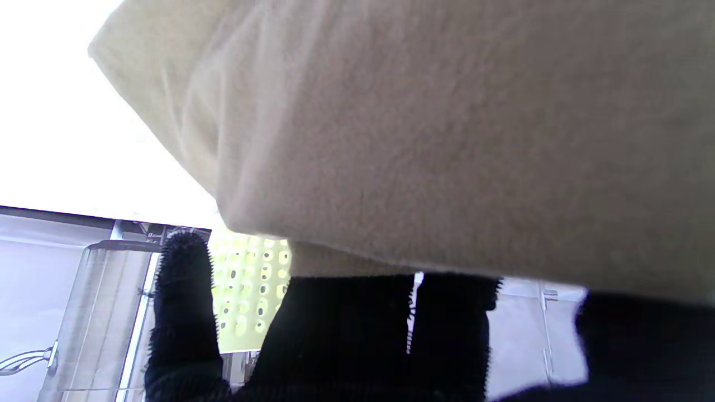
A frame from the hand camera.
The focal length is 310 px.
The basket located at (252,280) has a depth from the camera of 0.322 metres.
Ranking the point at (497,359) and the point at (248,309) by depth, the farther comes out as the point at (497,359).
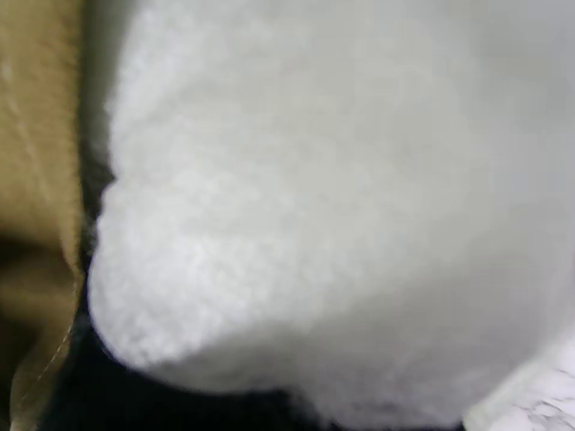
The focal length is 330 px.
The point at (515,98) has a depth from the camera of 0.077 metres.
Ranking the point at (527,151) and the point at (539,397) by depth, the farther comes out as the point at (539,397).
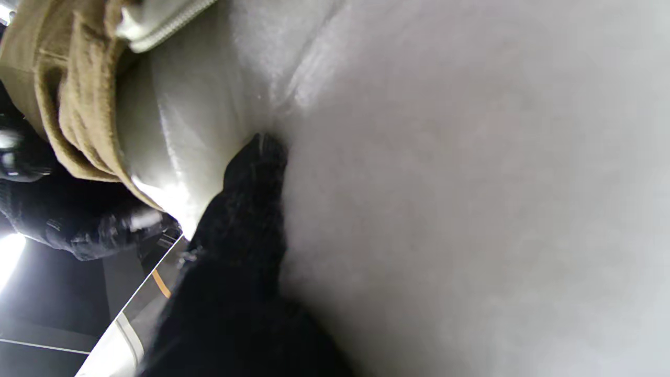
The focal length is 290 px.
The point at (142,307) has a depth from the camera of 0.944 metres.
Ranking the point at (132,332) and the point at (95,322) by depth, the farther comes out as the point at (95,322).
